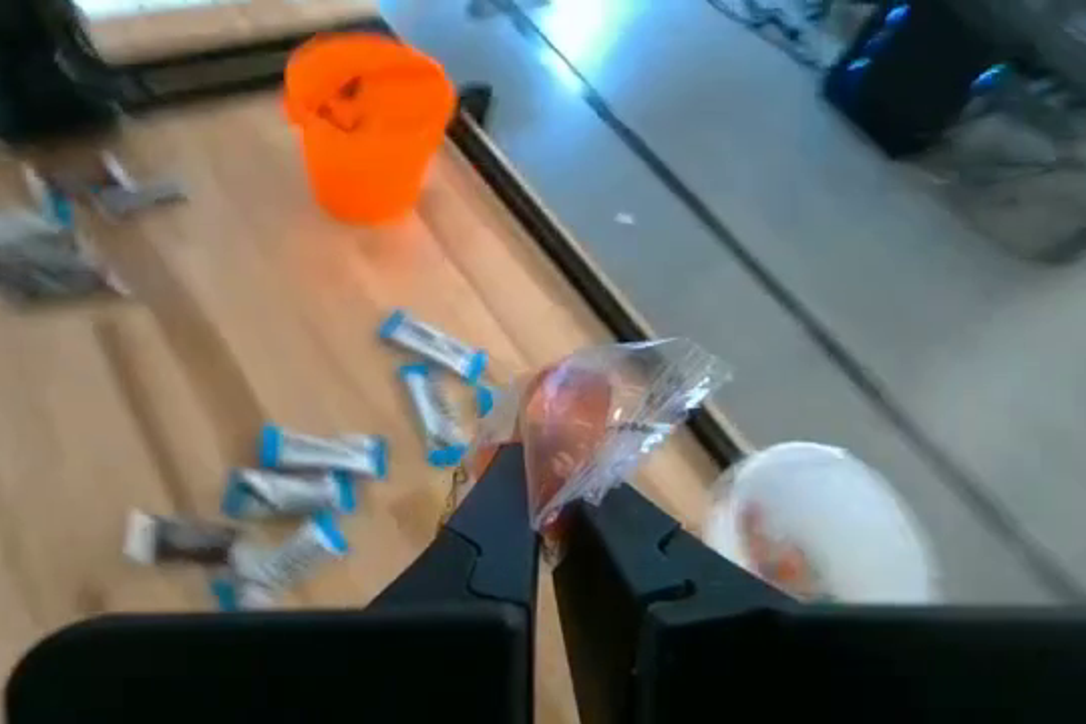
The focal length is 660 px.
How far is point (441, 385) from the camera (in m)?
0.561
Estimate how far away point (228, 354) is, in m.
0.533
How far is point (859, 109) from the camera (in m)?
2.683
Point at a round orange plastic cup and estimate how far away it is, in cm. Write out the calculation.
Position in the image: (371, 99)
Endpoints: (321, 204), (391, 41)
Apparent size = √((391 - 321)² + (204 - 41)²) = 177 px
True size ≈ 16.9 cm
Distance from the camera = focal length × true size / apparent size = 660 × 16.9 / 177 = 63.0 cm
